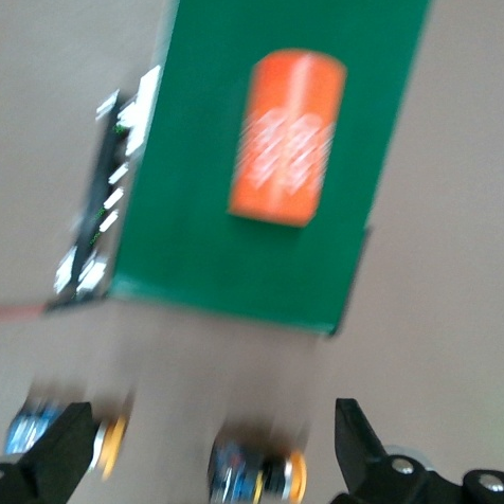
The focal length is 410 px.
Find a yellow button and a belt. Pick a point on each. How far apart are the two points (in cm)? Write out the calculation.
Yellow button: pixel (262, 473), depth ≈ 33.1 cm
Belt: pixel (218, 208), depth ≈ 24.8 cm
Gap in the image plane ≈ 20.8 cm
Depth gap = 33.1 - 24.8 = 8.3 cm
Total distance = sqrt(gap in the image plane^2 + depth gap^2) = sqrt(20.8^2 + 8.3^2) = 22.4 cm
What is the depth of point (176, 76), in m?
0.231
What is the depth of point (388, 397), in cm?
37.7
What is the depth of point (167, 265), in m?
0.249
